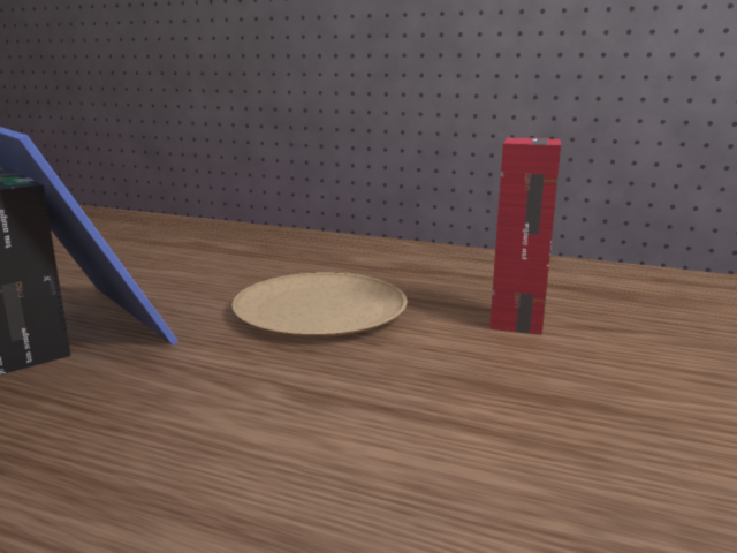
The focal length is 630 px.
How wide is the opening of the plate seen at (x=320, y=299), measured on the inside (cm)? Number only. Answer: 12.7
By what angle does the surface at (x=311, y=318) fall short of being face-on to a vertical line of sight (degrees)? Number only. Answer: 0
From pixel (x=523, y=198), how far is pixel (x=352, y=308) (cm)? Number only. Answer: 15.3
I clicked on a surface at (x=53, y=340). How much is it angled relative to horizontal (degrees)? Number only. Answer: 90
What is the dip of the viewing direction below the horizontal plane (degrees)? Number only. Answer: 18
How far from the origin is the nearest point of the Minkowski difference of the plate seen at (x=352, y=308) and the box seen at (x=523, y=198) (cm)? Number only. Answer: 6.2
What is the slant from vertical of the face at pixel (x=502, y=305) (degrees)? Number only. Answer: 0
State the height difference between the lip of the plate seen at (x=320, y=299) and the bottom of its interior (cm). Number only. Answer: 0.7
